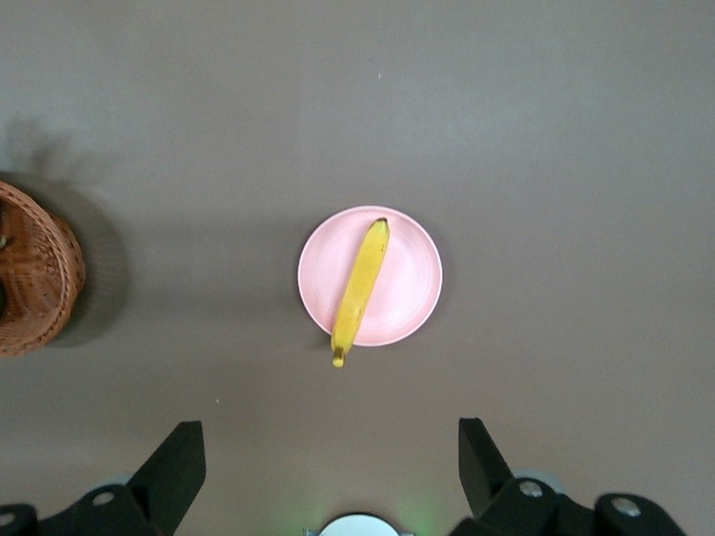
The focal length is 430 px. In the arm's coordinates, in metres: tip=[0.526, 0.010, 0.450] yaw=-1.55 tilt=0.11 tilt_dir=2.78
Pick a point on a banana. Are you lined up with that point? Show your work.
Banana: at (371, 256)
Spot straight below the gripper: (362, 243)
Gap right in the picture ~ 0.012 m
Gap up in the picture ~ -0.016 m
Picture right, in the arm's axes = (cos(yaw), sin(yaw)) = (cos(-1.55), sin(-1.55)) = (0.021, -1.000)
Picture up, in the arm's axes = (-sin(yaw), cos(yaw)) = (1.000, 0.021)
Move = gap right * picture right + gap up * picture up = 0.012 * (0.021, -1.000) + (-0.016) * (1.000, 0.021) = (-0.016, -0.012) m
New position = tip + move = (0.526, 0.010) + (-0.016, -0.012) = (0.510, -0.002) m
Distance to move = sqrt((-0.016)**2 + (-0.012)**2) = 0.02000 m
Lined up (within 0.02 m)? 0.02000 >= 0.02, so no
